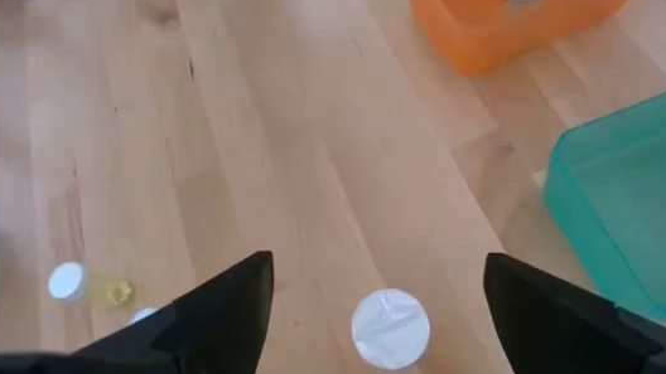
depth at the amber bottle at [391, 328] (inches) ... 9
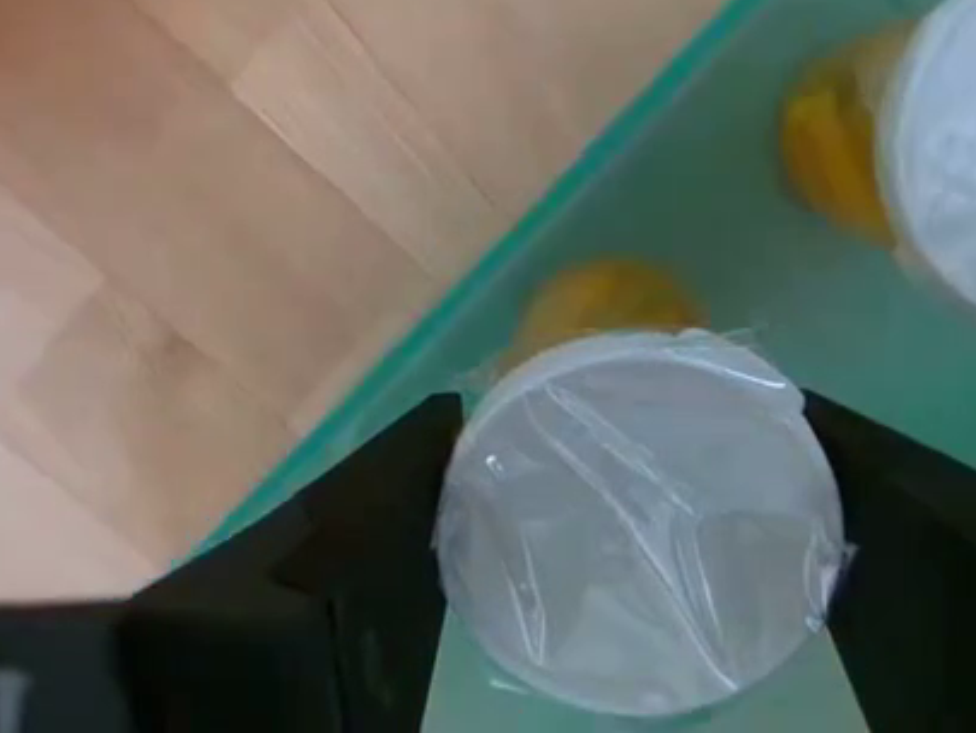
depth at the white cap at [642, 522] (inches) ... 3
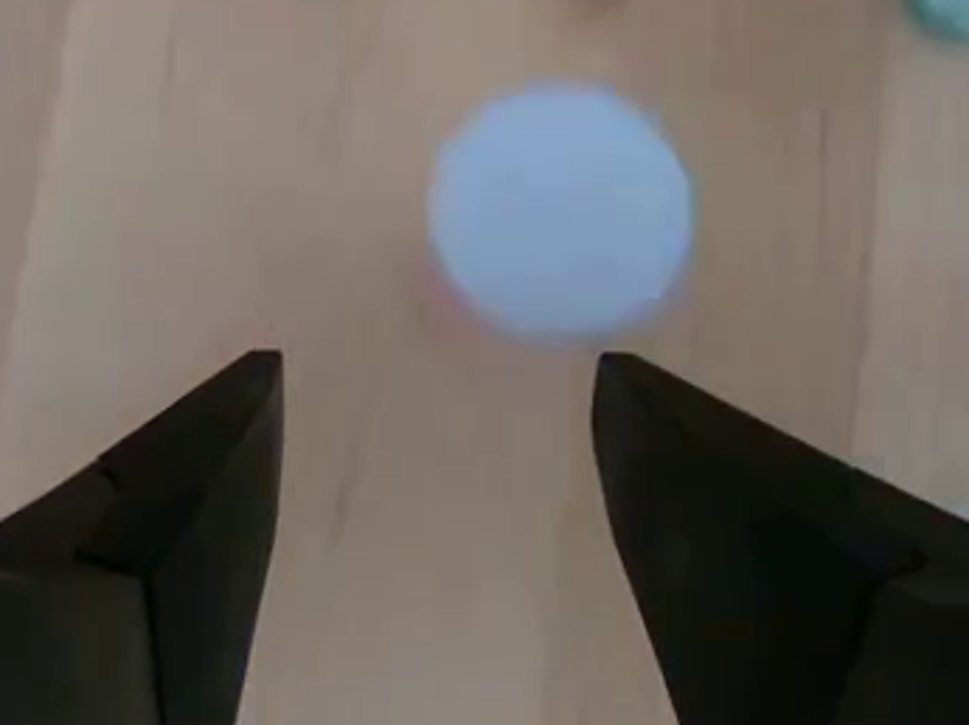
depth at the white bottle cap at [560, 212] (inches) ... 6
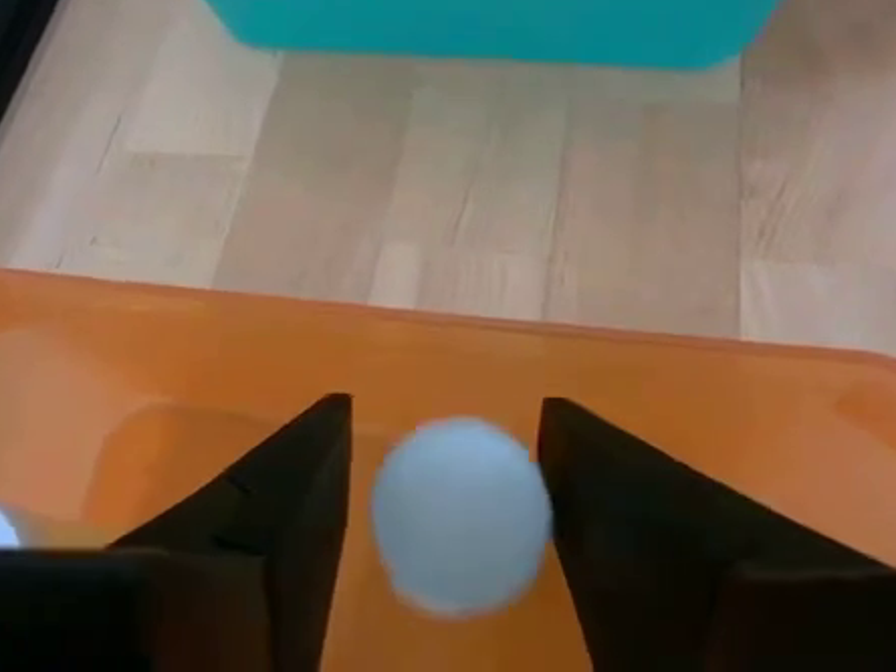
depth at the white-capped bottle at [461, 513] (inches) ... 4
